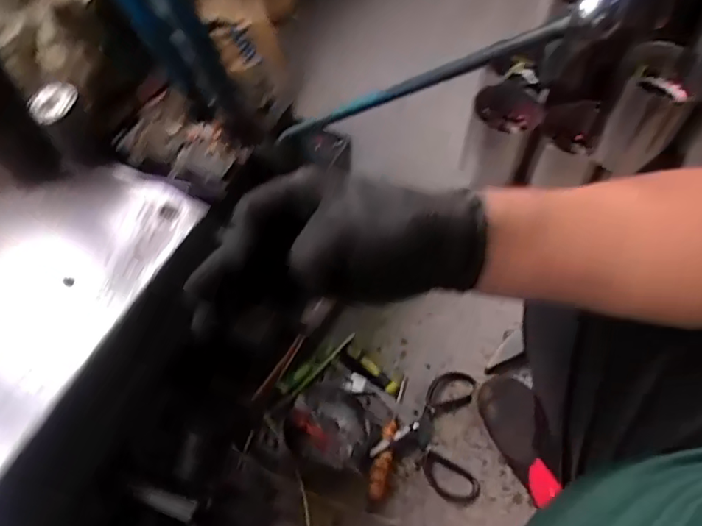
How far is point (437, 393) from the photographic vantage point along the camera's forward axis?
88.9 cm

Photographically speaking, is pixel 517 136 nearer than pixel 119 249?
No

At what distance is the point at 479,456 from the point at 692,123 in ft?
1.885

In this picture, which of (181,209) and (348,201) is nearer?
(348,201)

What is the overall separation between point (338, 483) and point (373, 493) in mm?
50

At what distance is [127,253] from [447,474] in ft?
1.809

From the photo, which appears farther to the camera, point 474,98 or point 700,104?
point 474,98

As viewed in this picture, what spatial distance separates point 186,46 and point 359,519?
64.1 centimetres

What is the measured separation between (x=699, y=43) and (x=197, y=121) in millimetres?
702

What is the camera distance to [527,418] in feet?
2.574

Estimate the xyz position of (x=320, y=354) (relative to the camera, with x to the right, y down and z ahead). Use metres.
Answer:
(-0.048, 0.147, 0.936)

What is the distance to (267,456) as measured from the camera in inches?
34.20

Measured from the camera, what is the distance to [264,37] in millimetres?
1149

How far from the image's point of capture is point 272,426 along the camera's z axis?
0.881 metres

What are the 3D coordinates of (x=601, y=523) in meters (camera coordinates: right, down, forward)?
(0.148, 0.154, 0.342)

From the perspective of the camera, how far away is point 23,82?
67.6 centimetres

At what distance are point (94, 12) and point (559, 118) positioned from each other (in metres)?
0.794

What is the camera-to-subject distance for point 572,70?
38.16 inches

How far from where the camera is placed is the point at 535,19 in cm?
151.4

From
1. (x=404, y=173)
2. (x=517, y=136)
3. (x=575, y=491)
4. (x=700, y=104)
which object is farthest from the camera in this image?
(x=404, y=173)

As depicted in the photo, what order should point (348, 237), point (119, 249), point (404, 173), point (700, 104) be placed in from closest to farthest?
point (348, 237), point (119, 249), point (700, 104), point (404, 173)

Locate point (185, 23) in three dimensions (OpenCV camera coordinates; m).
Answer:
(-0.173, -0.251, 0.616)

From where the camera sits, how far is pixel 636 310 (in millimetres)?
392
